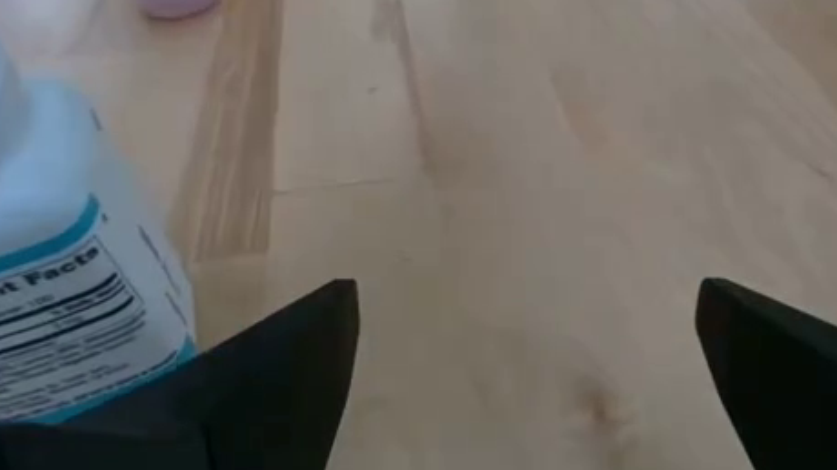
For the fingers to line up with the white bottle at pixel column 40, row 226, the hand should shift 0.074 meters to the left.
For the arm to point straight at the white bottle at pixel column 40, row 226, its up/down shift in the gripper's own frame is 0.022 meters up.
